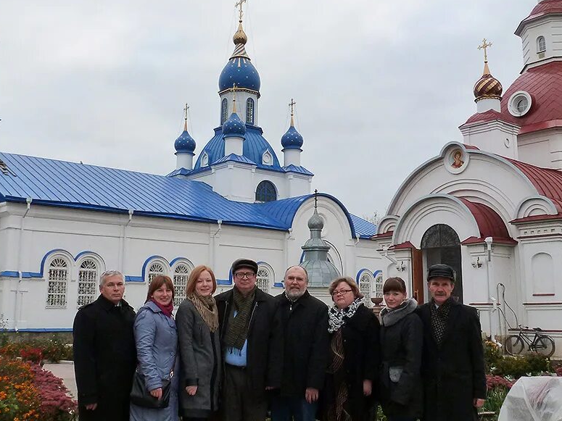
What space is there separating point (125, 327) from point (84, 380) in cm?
49

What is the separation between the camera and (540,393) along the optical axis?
7.74 m

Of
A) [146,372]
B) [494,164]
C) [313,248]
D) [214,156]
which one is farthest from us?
[214,156]

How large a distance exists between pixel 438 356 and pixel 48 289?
64.0 feet

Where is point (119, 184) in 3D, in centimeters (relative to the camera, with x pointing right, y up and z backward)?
(-676, 109, -2729)

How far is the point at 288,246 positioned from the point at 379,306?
18.0 m

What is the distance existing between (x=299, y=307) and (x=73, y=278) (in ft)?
63.5

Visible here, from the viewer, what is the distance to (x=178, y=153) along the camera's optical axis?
3774 centimetres

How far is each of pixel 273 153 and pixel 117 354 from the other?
31885 mm

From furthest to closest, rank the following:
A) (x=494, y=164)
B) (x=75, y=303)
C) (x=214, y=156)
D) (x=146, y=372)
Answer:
1. (x=214, y=156)
2. (x=75, y=303)
3. (x=494, y=164)
4. (x=146, y=372)

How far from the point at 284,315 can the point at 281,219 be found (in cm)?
2472

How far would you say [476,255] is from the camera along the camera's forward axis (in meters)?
17.8

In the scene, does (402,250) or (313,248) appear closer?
(313,248)

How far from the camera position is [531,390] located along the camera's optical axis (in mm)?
7819

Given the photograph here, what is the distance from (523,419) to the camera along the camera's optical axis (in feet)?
25.9

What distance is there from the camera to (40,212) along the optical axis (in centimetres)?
2270

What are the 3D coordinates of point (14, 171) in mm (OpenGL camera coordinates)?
(-10026, 1466, -24353)

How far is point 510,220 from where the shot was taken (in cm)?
1834

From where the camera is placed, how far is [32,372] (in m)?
8.67

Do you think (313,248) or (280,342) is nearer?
(280,342)

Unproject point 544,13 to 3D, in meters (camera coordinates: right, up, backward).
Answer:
(9.19, 6.91, -23.15)

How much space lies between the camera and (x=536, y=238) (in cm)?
1754

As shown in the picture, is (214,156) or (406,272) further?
(214,156)
